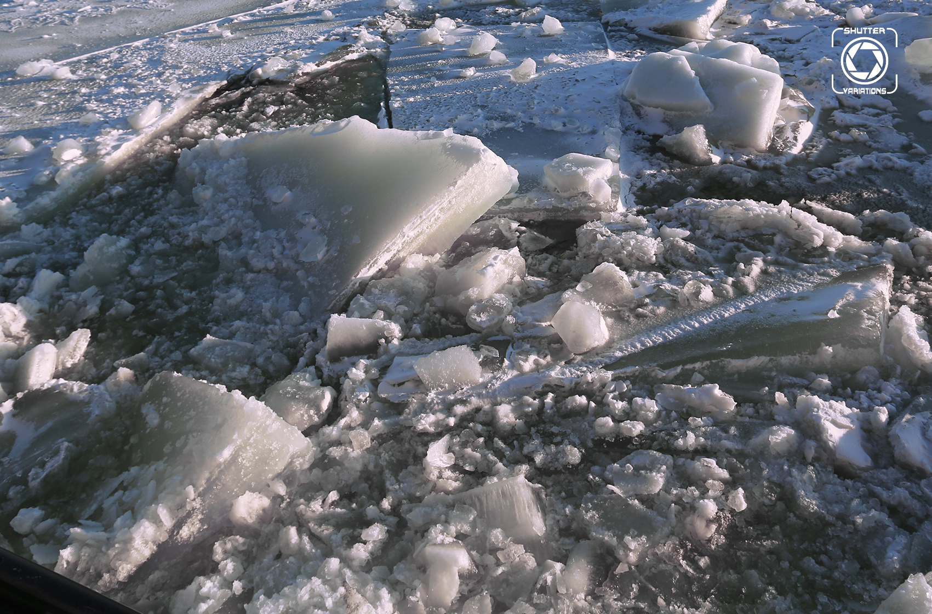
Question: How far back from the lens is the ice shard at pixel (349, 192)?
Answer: 2885 mm.

